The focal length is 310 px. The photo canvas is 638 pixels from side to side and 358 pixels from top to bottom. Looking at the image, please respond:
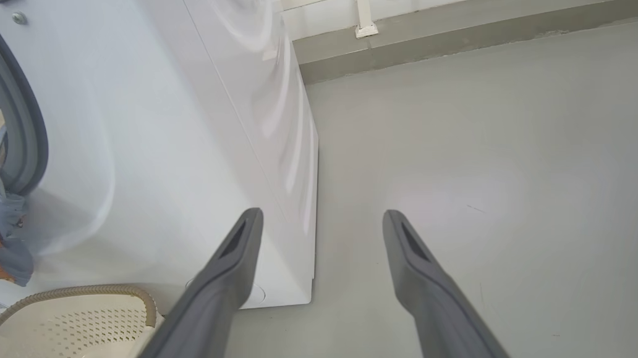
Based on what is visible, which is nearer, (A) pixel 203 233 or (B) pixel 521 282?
(A) pixel 203 233

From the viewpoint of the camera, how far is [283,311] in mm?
465

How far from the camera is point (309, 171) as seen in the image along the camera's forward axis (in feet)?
1.875

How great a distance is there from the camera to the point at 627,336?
0.337m

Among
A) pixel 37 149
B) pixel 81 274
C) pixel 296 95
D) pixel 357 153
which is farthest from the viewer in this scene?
pixel 357 153

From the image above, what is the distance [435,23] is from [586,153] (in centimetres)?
61.9

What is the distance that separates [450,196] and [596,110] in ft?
1.210

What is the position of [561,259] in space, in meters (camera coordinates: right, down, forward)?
(0.328, 0.109, 0.418)

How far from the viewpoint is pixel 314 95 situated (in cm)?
94.3

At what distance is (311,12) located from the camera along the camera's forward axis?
101.6 cm

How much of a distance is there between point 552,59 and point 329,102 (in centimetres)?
58.3

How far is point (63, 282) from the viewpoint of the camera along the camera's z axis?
413 mm

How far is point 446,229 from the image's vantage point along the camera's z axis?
498mm

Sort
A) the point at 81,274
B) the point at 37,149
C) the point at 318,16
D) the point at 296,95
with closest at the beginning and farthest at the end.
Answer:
the point at 37,149 < the point at 81,274 < the point at 296,95 < the point at 318,16

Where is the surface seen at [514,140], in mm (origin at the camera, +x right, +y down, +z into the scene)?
(381, -75, 600)

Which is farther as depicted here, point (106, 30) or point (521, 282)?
point (521, 282)

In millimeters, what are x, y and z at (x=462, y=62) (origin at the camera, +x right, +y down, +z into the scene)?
(411, -335, 870)

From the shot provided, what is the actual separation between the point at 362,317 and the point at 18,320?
19.33 inches

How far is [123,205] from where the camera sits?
0.296 metres

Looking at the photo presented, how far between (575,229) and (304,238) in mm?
390

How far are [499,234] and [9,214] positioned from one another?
0.615m

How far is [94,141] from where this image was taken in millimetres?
256

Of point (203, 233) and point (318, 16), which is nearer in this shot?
point (203, 233)
